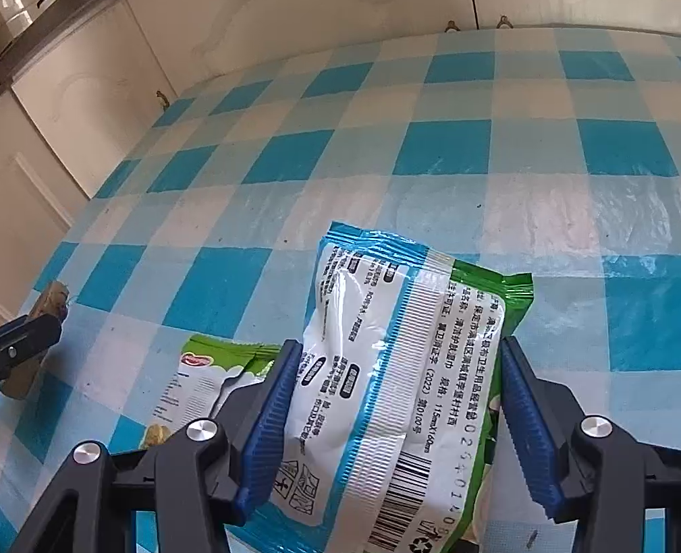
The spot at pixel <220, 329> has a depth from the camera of 0.202 m.
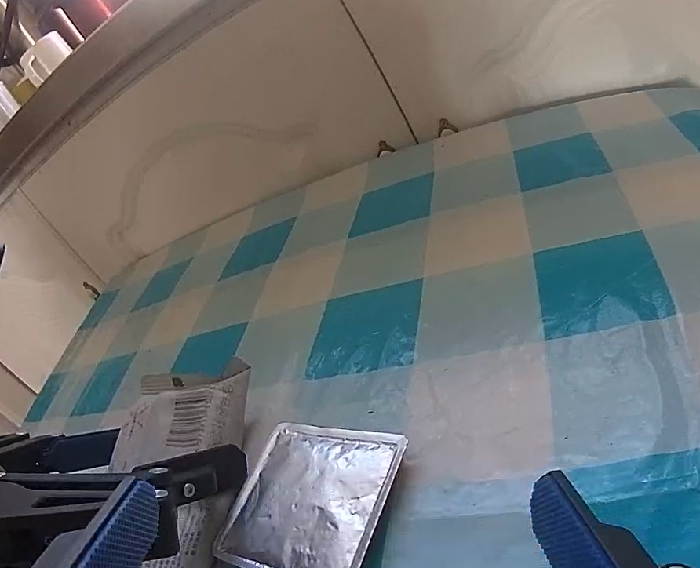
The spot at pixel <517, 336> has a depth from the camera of 0.182 m.
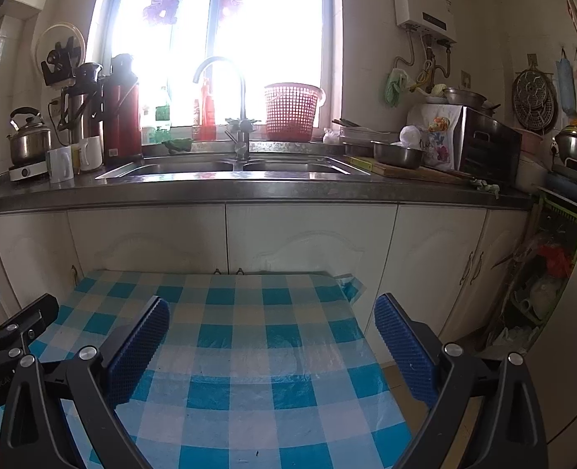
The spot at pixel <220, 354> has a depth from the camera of 0.340 m.
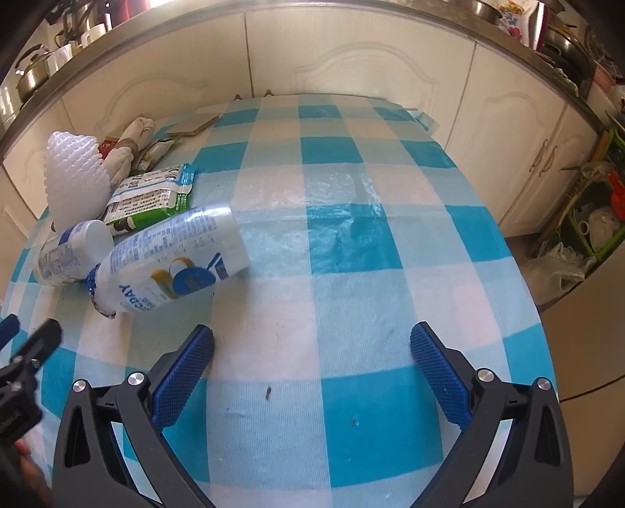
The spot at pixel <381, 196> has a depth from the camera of 0.173 m.
